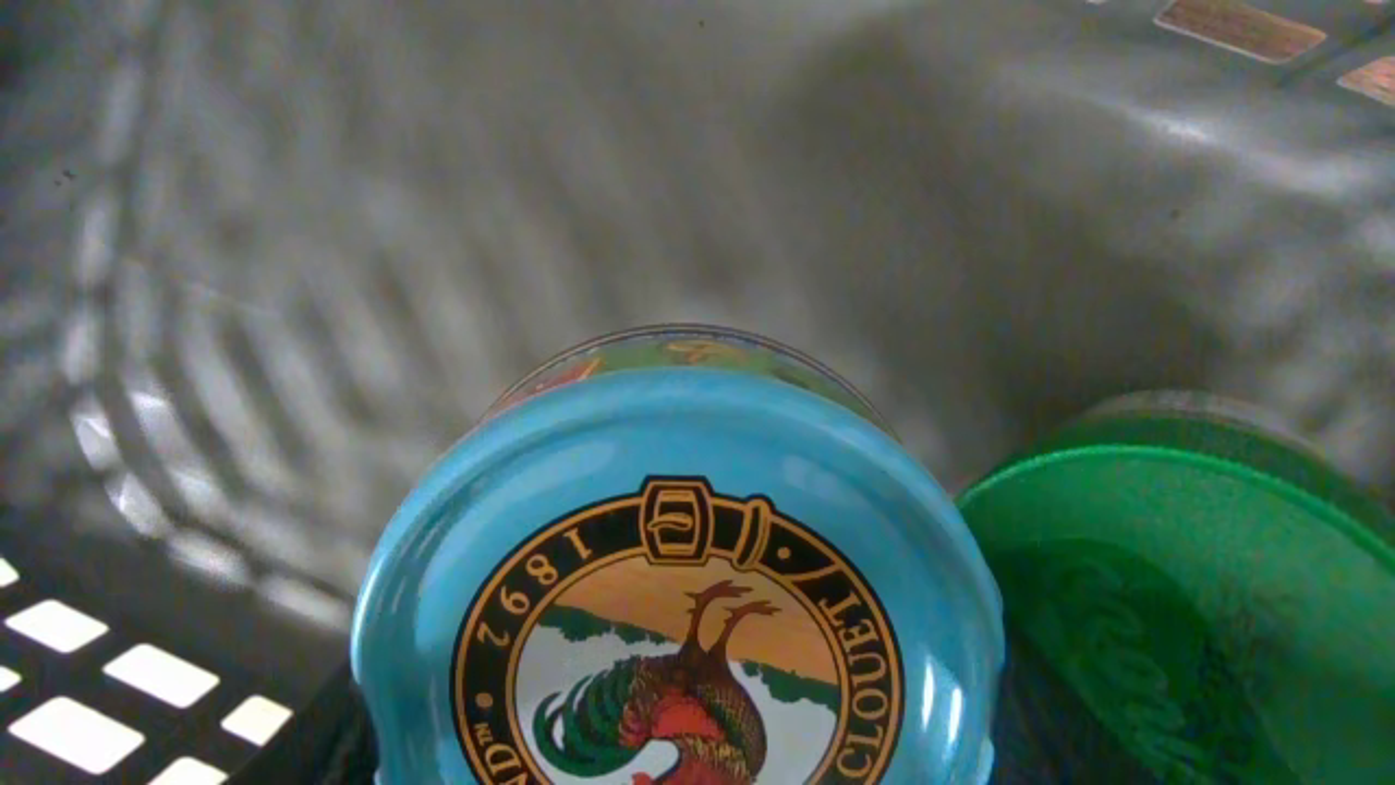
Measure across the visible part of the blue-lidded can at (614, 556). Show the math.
Actual span ≈ 6.3 cm
Edge pixels: (373, 556), (979, 556)
Span in pixels = 979 - 373 = 606 px
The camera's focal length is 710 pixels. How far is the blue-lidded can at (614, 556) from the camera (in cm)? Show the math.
Distance from the camera = focal length * actual span / span in pixels = 710 * 6.3 / 606 = 7.4 cm
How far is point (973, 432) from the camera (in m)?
0.18
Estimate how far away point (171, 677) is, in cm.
19.6
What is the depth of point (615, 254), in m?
0.18
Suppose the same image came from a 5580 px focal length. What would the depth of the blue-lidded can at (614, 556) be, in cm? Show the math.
Distance from the camera = focal length * actual span / span in pixels = 5580 * 6.3 / 606 = 58.0 cm
